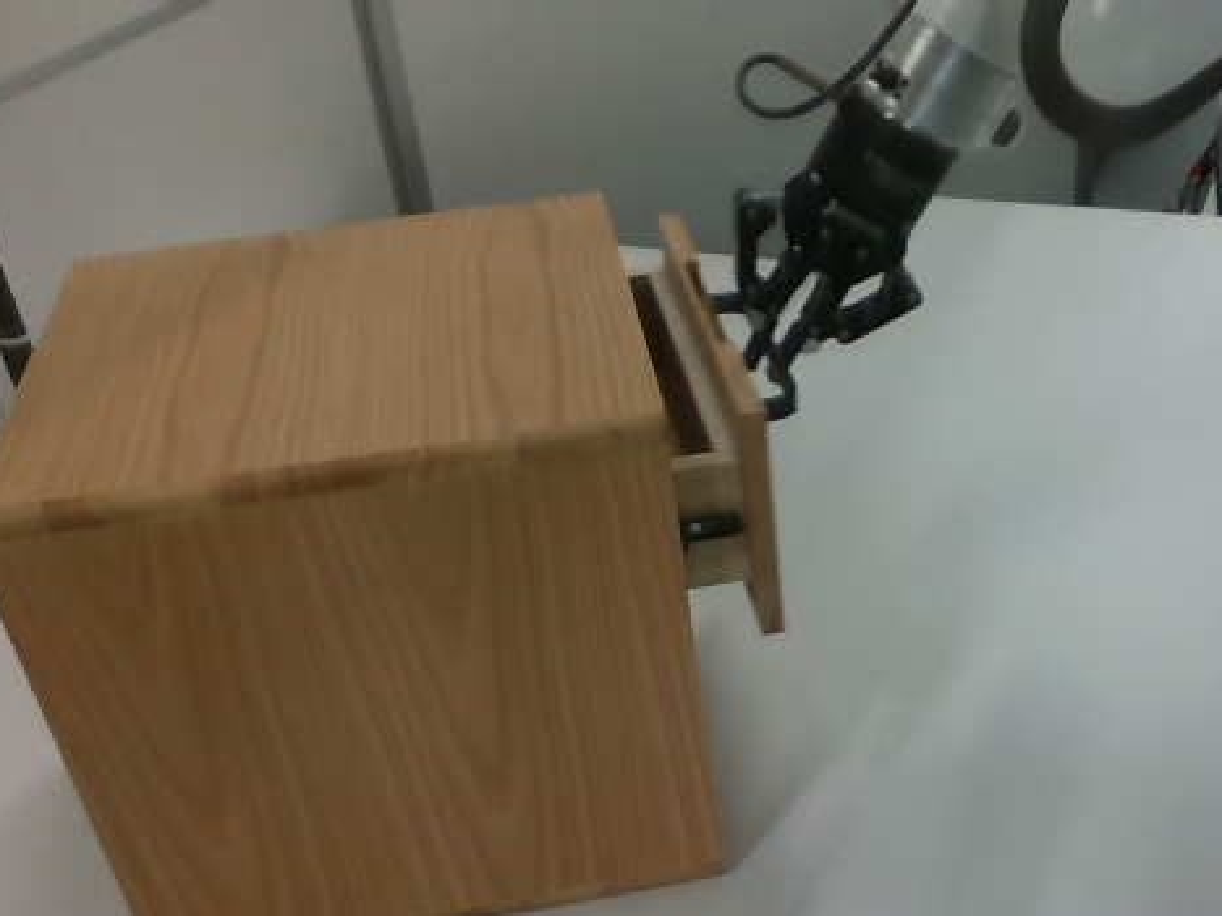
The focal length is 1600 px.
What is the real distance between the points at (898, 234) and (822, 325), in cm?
7.2
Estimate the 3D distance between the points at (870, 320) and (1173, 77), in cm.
26.6
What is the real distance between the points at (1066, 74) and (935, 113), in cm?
12.0
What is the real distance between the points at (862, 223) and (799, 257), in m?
0.04
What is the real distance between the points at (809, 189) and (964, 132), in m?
0.10
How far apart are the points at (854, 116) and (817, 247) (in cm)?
7.9
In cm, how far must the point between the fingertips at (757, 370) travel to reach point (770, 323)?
3.9
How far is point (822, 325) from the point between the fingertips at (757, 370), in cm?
5.3
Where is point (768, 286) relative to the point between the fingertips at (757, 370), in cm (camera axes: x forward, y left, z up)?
-3.4, -0.7, 4.6
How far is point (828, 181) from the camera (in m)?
0.92
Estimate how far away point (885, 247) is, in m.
0.96
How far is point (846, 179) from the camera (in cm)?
91.5
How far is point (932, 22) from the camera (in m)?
0.87
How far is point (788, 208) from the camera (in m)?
0.94
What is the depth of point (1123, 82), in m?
0.77
